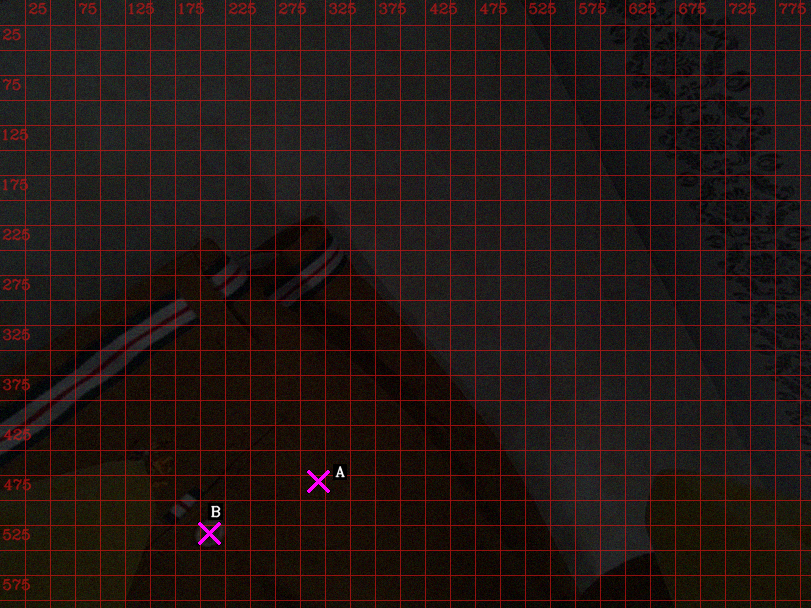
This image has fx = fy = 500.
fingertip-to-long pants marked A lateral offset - left: 4.3 cm
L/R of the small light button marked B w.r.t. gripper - left
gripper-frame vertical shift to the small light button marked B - down: 13.6 cm
